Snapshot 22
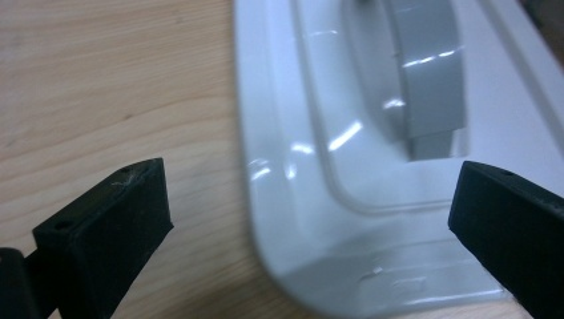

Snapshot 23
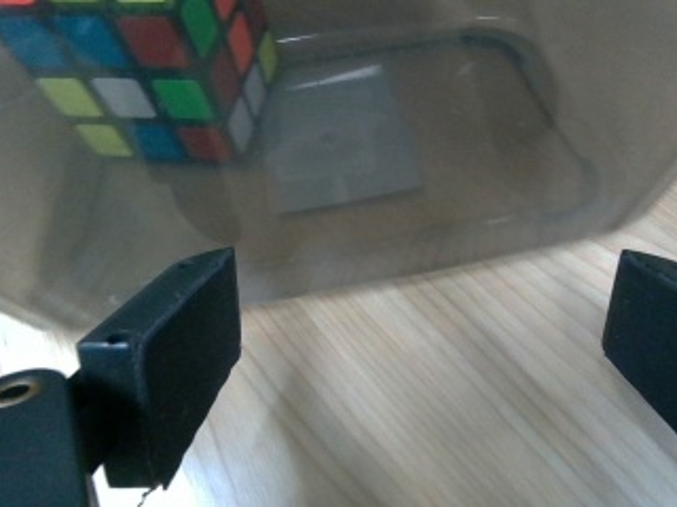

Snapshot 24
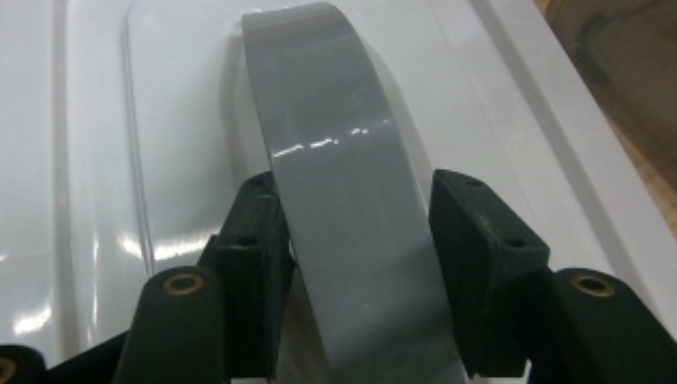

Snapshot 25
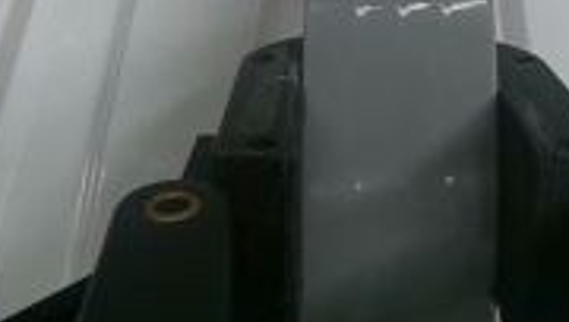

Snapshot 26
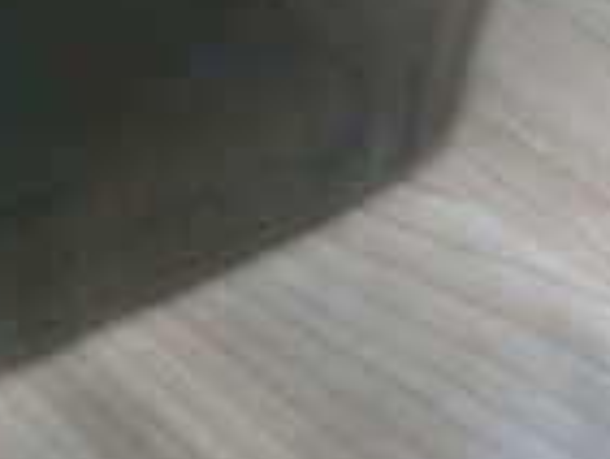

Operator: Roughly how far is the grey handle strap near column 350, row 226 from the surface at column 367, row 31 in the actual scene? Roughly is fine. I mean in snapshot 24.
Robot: 4 inches
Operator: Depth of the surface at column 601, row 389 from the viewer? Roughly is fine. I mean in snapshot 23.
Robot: 4 inches
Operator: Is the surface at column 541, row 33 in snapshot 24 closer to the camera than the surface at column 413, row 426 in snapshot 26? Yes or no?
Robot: No
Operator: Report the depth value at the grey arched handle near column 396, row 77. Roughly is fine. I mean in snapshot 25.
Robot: 4 inches
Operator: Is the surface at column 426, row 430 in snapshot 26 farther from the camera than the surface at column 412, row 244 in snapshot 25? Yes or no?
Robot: Yes
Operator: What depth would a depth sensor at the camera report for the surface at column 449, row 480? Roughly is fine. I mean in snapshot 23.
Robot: 4 inches
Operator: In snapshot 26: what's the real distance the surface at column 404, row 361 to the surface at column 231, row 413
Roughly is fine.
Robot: 1 inch
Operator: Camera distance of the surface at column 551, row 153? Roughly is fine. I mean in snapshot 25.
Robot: 3 inches
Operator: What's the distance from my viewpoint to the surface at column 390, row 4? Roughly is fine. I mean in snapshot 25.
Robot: 4 inches
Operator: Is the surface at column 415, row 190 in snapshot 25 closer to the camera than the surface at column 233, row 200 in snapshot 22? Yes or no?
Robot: Yes
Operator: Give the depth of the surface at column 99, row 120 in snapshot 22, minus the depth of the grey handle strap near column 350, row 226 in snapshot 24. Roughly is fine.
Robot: 2 inches
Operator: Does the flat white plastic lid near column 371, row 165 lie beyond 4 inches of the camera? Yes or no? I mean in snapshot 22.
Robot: Yes
